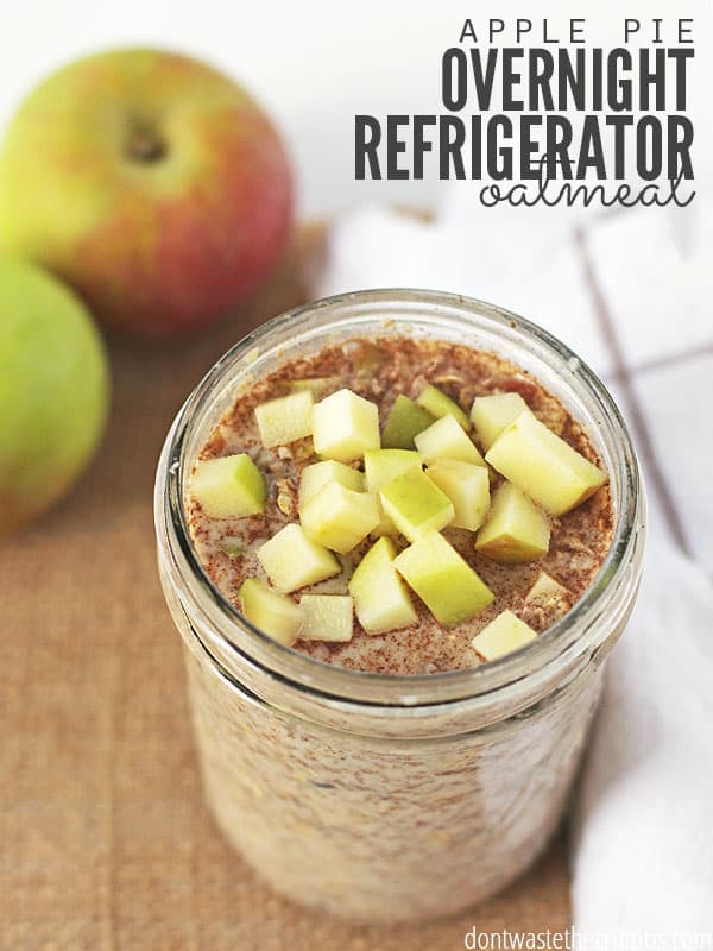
Q: Tell me how far into the scene the glass mason jar sits, measured from the camera.
A: 34.8 cm
Q: I want to know how far the chopped apple piece at column 544, row 465 is from the camera.
A: 36.0 cm
Q: Estimate the glass mason jar's real width, not how big it looks in the image.
A: 7.8 cm
Q: Can the hand, opened 6 cm, get around the jar rim? True or false?
A: False
Q: Along whichever side is longest, how long is the glass mason jar?
A: 11.7 cm
